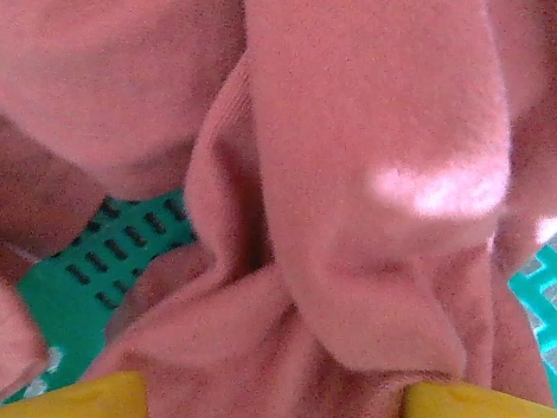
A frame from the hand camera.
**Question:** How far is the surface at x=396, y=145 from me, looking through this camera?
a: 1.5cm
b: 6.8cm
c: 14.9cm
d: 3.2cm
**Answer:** b

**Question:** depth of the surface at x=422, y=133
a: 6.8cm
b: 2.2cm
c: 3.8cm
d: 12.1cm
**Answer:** a

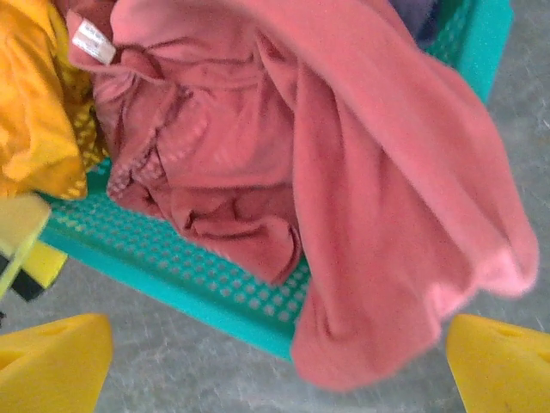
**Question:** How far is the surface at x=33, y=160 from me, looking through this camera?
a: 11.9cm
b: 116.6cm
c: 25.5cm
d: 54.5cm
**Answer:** c

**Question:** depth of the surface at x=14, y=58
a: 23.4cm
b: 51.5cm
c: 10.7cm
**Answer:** a

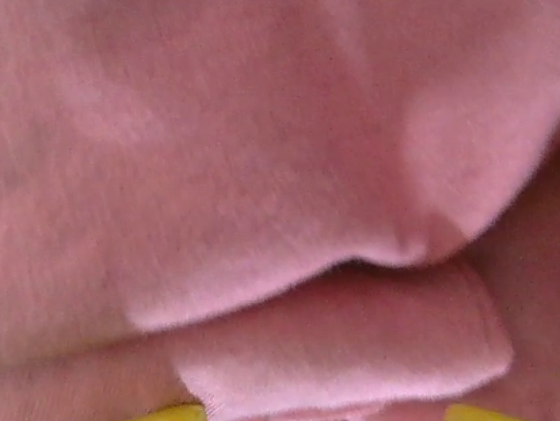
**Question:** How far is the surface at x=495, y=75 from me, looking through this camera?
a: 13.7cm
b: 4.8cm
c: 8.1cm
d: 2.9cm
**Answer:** c

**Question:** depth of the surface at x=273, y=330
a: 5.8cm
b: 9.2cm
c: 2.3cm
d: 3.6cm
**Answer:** b

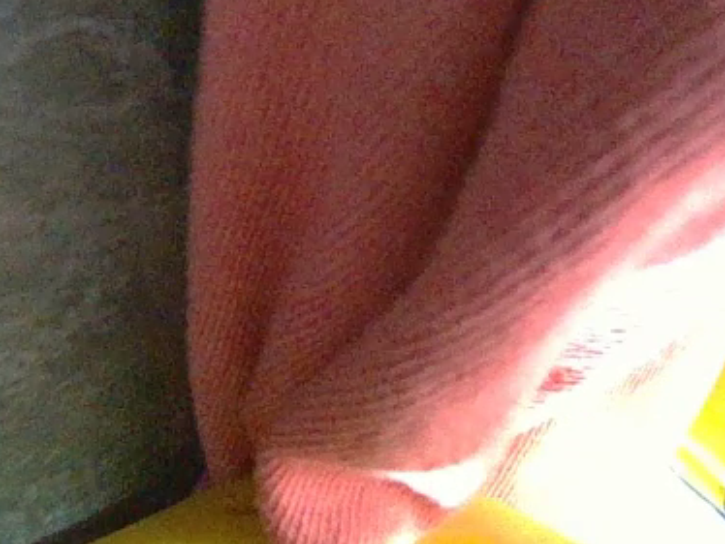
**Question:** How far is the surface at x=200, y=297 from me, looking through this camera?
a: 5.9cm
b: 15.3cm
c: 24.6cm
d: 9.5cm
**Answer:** a

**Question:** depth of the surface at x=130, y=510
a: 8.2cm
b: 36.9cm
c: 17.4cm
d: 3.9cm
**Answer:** a

